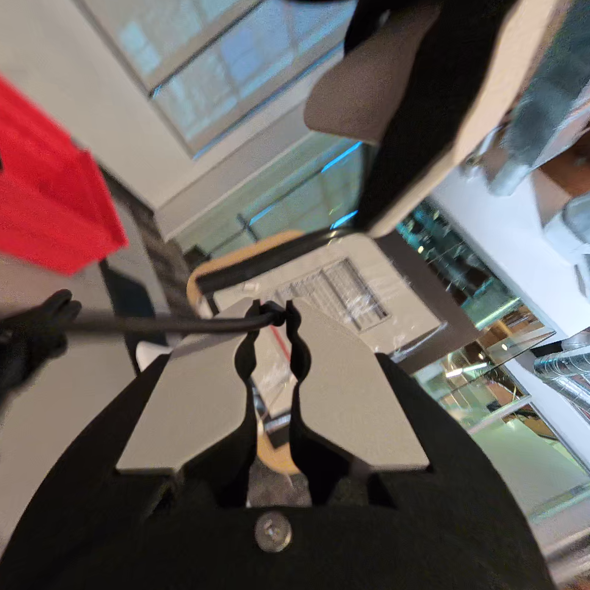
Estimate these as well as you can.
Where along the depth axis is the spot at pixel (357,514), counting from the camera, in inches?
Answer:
Around 2.0 in
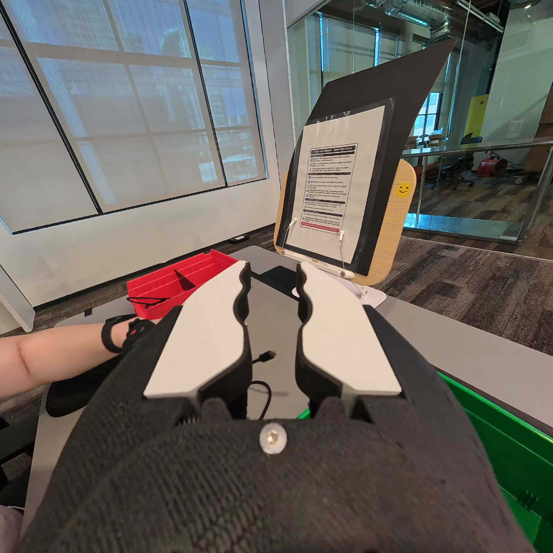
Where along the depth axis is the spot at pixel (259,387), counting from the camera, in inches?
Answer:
Around 17.0 in
